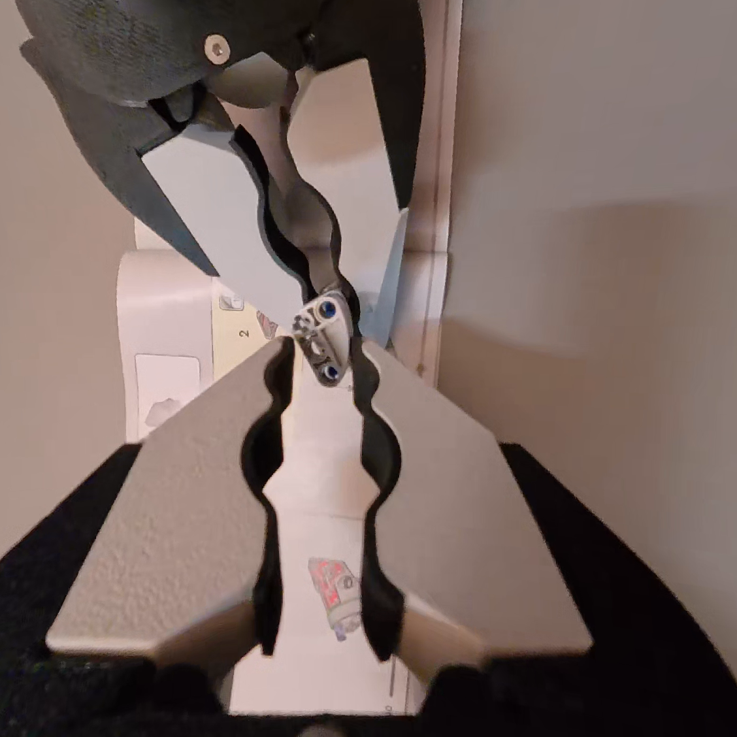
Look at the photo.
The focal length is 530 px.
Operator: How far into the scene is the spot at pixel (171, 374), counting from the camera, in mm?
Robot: About 214 millimeters.
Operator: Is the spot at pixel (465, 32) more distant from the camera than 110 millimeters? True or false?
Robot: True
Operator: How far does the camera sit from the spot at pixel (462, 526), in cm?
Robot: Maybe 8.0 centimeters.
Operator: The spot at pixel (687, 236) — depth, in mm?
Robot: I'd say 202 millimeters.
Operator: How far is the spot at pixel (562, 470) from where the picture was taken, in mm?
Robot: The depth is 204 millimeters.
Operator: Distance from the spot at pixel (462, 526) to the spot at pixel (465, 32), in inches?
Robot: Approximately 7.8 inches.
